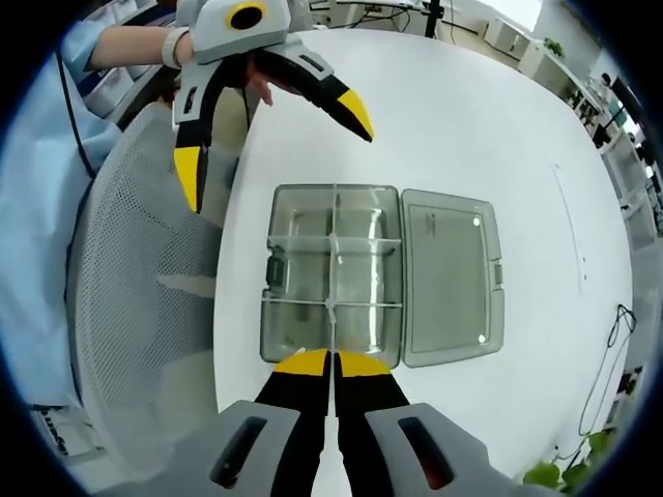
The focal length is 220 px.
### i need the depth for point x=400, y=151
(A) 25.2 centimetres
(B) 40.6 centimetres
(A)

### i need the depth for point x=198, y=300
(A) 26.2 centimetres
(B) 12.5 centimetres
(A)

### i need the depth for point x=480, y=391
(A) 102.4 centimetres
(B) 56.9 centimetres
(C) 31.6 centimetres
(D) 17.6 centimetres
(D)

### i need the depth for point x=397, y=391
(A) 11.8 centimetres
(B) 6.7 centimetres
(B)

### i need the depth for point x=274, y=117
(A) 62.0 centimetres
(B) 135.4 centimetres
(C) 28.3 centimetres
(C)

